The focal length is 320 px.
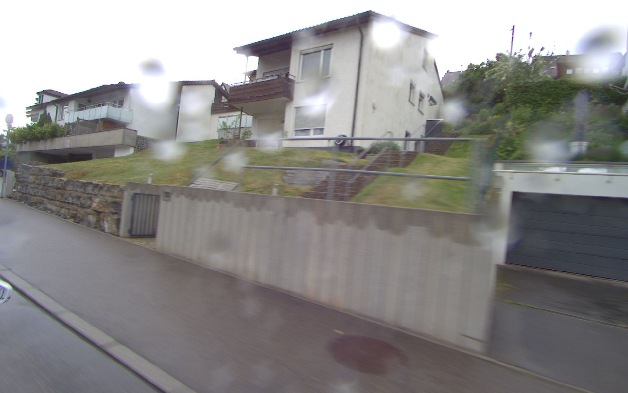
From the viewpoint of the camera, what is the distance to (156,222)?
8181 millimetres

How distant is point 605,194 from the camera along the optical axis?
852cm

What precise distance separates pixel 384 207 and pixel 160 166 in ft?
29.6

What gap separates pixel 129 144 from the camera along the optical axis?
58.4ft

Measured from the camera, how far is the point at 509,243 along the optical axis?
9802mm

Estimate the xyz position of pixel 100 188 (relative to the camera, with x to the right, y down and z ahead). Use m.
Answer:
(-5.86, -0.45, 8.80)

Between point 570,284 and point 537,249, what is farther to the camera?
point 537,249

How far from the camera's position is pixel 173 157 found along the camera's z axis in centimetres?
1334

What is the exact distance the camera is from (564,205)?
9.17 meters

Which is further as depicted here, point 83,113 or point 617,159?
point 83,113

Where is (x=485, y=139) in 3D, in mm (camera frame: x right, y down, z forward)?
(2004, -749, 3796)

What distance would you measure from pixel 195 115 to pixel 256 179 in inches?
976

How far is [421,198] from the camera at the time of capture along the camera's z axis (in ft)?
19.0

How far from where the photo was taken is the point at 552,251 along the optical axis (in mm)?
9248

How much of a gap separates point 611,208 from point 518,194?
214 cm

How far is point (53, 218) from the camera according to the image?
925 cm

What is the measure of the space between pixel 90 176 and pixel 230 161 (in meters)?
5.09

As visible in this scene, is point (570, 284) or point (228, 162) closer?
point (570, 284)

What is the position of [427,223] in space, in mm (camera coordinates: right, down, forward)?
(1379, 220, 3953)

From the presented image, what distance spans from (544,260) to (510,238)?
1031 millimetres

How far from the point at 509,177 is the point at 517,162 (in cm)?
47

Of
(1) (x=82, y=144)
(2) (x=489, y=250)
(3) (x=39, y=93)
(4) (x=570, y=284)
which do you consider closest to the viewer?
(2) (x=489, y=250)

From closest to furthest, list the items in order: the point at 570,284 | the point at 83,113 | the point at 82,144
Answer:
the point at 570,284 → the point at 82,144 → the point at 83,113
